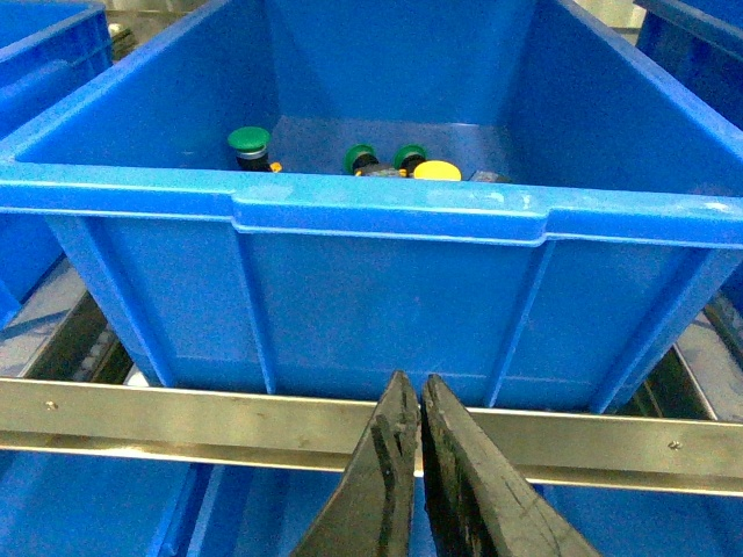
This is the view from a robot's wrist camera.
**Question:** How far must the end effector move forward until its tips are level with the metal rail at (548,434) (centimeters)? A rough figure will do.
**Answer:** 11 cm.

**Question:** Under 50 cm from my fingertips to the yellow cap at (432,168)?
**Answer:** Yes.

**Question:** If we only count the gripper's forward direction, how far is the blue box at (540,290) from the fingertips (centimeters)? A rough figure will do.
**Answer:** 11 cm.

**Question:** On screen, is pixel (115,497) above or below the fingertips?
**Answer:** Below.

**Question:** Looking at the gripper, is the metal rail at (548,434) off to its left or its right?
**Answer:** Right.

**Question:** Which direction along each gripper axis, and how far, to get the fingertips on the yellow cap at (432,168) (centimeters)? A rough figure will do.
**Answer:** 5 cm right; 5 cm down; 33 cm forward.

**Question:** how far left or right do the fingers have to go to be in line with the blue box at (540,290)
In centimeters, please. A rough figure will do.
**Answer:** 7 cm right.

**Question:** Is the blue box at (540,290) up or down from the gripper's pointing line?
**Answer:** Down.

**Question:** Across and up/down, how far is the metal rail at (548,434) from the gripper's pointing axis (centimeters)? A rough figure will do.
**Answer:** 10 cm right; 14 cm down.

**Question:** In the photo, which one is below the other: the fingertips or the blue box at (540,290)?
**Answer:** The fingertips.

